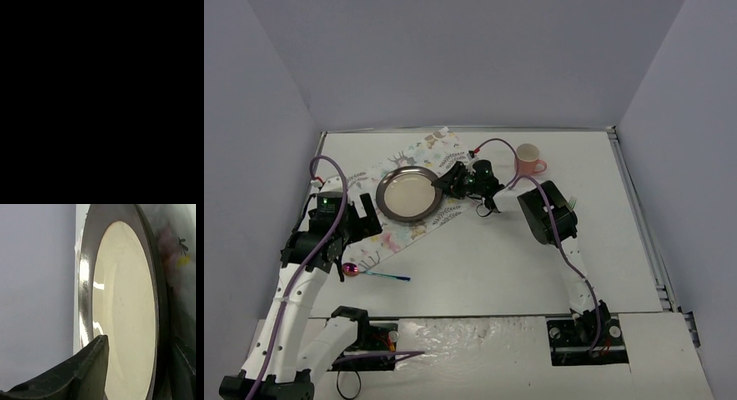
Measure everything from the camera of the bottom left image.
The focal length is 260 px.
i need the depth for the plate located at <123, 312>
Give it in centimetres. 23.6cm
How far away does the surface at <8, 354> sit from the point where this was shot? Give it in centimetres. 64.5cm
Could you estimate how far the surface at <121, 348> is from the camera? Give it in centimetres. 25.2cm
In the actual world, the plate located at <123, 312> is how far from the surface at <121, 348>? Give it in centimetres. 4.0cm
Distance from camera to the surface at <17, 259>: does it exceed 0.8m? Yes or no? no
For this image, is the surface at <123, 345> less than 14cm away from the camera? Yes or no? no
